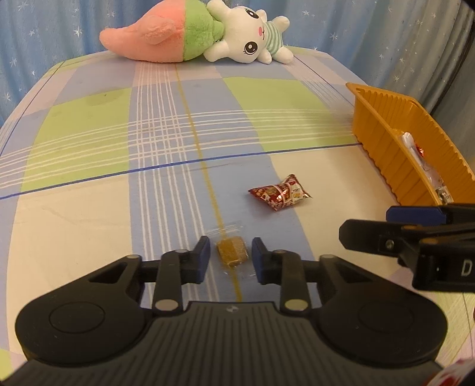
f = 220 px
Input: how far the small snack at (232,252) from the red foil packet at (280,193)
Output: 69 millimetres
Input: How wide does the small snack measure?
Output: 21 millimetres
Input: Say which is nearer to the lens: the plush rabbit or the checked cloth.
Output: the checked cloth
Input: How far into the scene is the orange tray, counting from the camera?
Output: 211 millimetres
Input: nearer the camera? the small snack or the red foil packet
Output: the small snack
